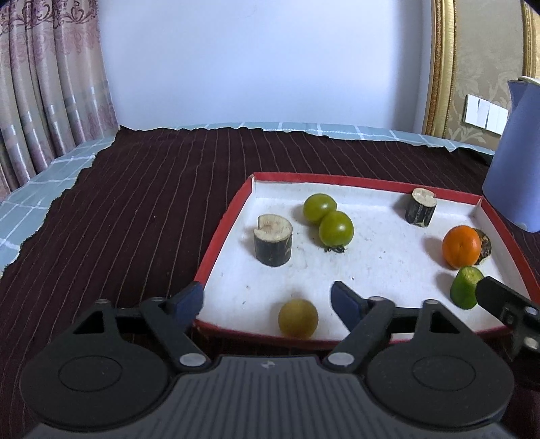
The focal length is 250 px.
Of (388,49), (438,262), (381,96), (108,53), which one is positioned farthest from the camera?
(108,53)

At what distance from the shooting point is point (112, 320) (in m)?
0.073

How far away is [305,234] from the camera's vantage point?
0.838 ft

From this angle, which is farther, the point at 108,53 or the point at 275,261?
the point at 108,53

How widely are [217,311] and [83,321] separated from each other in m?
0.126

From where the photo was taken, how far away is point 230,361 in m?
0.060

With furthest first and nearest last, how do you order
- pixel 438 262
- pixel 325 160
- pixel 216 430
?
pixel 325 160 → pixel 438 262 → pixel 216 430

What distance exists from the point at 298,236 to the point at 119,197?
26.9 centimetres

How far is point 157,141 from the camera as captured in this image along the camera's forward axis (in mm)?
499

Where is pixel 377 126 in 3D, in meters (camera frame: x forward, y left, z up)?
(0.739, -0.364, 0.326)

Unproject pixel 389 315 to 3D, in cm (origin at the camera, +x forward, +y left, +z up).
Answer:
(8.0, -4.4, -3.3)

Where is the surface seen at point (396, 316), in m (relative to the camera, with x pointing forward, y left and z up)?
(0.082, -0.048, -0.034)

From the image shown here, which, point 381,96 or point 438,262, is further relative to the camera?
point 381,96

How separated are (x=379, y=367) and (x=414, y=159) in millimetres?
449

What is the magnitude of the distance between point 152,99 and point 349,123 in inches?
29.77

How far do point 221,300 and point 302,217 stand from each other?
129 millimetres

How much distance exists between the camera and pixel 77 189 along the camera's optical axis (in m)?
0.363

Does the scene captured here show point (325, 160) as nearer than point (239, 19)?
Yes

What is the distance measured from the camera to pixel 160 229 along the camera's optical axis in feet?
0.894

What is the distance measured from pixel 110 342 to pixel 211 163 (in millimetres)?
361

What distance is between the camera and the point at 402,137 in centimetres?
50.7

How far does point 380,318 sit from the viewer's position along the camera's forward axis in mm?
79

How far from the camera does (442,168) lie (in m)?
0.376
